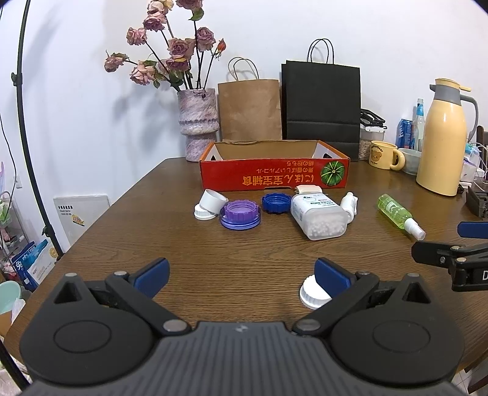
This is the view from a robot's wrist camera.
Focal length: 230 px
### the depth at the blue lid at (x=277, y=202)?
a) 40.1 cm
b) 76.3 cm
a) 40.1 cm

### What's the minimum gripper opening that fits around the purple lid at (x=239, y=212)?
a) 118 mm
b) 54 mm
b) 54 mm

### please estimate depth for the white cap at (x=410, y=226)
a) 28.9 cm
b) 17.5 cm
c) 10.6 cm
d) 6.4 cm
a) 28.9 cm

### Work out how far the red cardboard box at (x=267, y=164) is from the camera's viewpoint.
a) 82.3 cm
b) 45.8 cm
b) 45.8 cm

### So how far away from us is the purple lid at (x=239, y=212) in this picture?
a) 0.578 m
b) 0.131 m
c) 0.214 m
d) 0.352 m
d) 0.352 m

